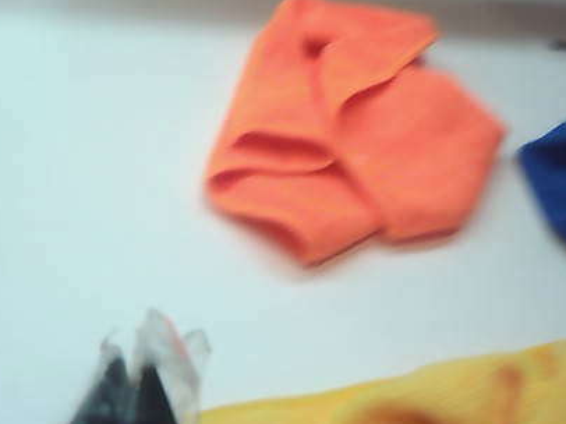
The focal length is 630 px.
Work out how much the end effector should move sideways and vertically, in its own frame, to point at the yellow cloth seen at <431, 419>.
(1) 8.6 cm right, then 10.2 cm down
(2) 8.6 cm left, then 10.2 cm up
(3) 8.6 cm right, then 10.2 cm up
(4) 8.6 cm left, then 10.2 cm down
1
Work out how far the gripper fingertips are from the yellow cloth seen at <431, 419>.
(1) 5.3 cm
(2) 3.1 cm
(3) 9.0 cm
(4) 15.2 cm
4
